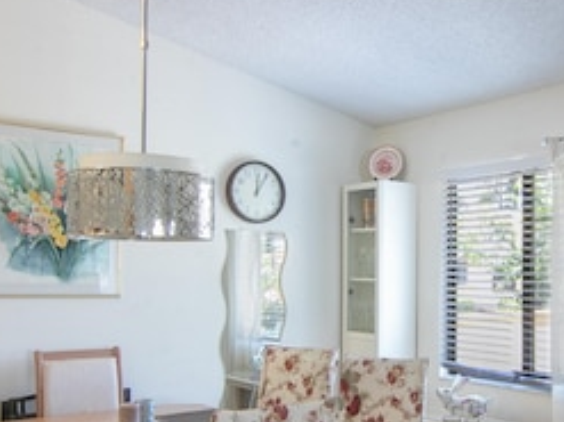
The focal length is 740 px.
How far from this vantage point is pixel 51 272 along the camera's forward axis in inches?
155

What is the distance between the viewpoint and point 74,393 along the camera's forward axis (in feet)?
12.0

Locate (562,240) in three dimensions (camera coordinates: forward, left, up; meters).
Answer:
(3.45, -1.38, -0.14)

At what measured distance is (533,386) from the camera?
3.70 meters

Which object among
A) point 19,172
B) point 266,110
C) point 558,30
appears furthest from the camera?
point 266,110

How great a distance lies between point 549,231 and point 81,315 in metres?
2.43

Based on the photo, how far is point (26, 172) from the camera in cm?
391

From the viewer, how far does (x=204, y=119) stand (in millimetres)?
4411

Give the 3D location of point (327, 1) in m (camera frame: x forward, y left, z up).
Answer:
(3.34, -0.22, 0.91)

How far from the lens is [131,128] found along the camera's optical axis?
4.18 metres

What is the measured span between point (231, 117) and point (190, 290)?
3.38 ft

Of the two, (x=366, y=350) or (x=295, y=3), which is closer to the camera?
(x=295, y=3)

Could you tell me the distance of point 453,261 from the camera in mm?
4321

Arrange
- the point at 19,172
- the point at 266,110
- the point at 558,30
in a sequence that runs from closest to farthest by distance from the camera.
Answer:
1. the point at 558,30
2. the point at 19,172
3. the point at 266,110

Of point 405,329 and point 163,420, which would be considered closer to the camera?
point 163,420

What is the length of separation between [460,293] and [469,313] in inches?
5.5

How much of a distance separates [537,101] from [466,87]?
39 cm

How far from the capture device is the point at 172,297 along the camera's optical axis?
4.24 m

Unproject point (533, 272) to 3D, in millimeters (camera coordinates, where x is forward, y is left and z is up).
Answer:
(3776, -1340, -326)

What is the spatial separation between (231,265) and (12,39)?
156 cm

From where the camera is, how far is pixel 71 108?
13.3 ft

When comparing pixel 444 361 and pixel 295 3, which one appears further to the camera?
pixel 444 361

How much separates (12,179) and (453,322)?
243cm
